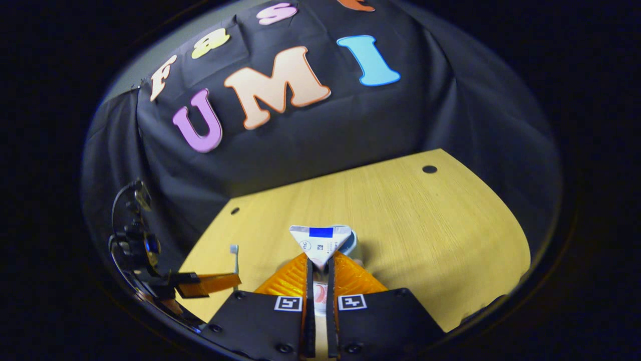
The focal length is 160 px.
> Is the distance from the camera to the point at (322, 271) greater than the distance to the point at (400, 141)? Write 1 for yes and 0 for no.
0
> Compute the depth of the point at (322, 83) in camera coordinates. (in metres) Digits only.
0.482
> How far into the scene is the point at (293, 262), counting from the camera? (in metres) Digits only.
0.115
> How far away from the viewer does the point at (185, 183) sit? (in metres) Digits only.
0.615
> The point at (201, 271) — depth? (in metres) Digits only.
0.359
